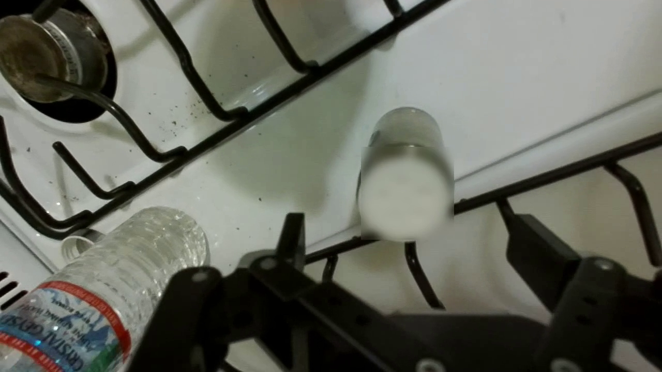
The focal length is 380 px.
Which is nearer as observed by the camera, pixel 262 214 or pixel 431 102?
pixel 431 102

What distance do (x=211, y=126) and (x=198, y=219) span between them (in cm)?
7.4

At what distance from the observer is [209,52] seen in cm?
26.5

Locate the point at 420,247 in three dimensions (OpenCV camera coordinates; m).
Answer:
(0.060, 0.041, 0.263)

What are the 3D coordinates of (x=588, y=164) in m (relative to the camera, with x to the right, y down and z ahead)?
(0.139, -0.013, 0.208)

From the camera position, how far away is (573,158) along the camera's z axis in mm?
220

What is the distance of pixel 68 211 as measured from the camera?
332mm

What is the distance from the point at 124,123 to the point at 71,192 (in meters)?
0.135

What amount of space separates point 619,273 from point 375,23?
0.179 meters

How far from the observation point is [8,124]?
1.032 feet

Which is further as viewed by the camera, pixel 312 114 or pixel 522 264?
pixel 312 114

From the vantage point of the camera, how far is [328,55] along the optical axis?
0.239m

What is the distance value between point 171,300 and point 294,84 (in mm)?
178

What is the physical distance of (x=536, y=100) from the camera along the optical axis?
218 millimetres

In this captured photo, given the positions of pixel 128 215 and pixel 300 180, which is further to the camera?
pixel 128 215

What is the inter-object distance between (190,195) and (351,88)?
14.8 cm

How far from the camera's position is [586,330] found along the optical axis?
0.266 ft

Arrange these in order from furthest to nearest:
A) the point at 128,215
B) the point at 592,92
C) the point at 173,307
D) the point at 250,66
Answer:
the point at 128,215, the point at 250,66, the point at 592,92, the point at 173,307

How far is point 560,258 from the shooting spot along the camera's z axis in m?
0.125

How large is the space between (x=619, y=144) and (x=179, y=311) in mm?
237

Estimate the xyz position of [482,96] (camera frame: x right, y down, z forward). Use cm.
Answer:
(8.8, -5.4, 22.4)

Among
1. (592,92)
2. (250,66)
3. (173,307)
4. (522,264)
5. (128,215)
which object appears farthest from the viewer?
(128,215)

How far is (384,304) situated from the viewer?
0.939ft
